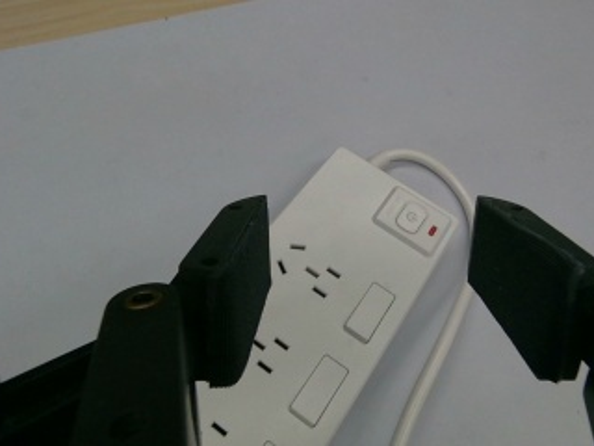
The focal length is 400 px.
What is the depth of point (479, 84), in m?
0.314
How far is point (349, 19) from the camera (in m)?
0.329
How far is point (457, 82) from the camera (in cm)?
31.2
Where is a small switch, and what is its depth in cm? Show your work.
Position in the image: (318, 393)
Opposite edges: (301, 418), (337, 362)
Apparent size = sqrt((337 - 301)^2 + (418 - 362)^2) = 67 px
Real size: about 2.9 cm
Depth = focal length * real size / apparent size = 400 * 2.9 / 67 = 17.3 cm
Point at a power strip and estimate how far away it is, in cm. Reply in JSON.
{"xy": [361, 235], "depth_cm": 22.2}
